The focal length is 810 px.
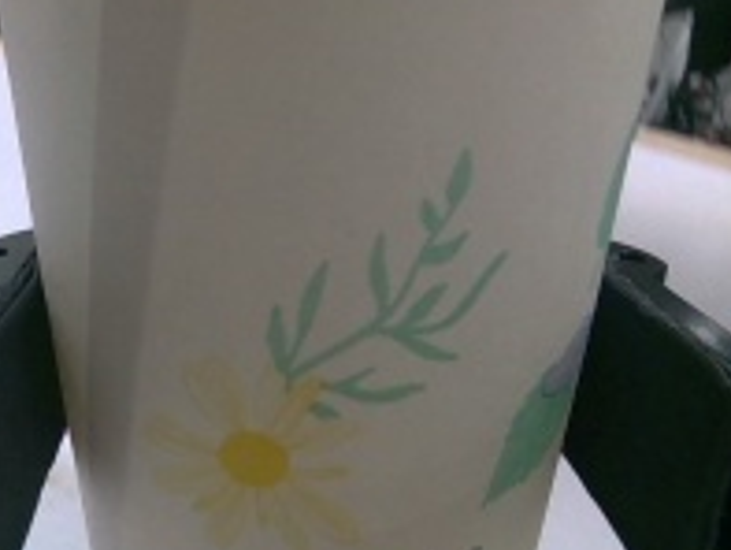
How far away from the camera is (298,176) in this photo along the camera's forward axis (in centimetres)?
6.7

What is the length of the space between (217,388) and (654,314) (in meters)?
0.05

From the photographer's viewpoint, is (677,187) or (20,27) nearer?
(20,27)

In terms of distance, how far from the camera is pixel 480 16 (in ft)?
0.21

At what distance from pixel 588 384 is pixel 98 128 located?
6.5cm

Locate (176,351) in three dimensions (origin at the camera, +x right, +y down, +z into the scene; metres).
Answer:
(-0.018, 0.007, 0.075)

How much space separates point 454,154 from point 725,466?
0.04m

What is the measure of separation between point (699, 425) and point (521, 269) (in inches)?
0.95

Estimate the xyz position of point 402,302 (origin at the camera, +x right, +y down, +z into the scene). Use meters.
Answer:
(0.003, 0.002, 0.073)

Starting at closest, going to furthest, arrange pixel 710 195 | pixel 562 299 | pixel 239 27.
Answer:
pixel 239 27 < pixel 562 299 < pixel 710 195

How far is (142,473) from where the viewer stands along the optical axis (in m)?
0.08

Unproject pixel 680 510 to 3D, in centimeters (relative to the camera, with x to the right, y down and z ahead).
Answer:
(3.1, 2.4, 8.7)

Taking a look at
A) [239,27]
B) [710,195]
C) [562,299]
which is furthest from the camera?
[710,195]

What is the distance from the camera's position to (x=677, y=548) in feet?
0.29

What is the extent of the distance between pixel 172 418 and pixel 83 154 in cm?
2.7

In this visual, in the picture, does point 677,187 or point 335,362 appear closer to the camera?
point 335,362

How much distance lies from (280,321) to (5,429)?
3.2 centimetres

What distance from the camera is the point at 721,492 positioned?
0.272ft

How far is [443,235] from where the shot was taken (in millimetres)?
72

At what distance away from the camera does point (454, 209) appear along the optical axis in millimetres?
71

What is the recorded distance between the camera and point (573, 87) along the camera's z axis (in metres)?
0.07

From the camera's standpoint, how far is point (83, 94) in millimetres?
69

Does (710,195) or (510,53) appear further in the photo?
(710,195)
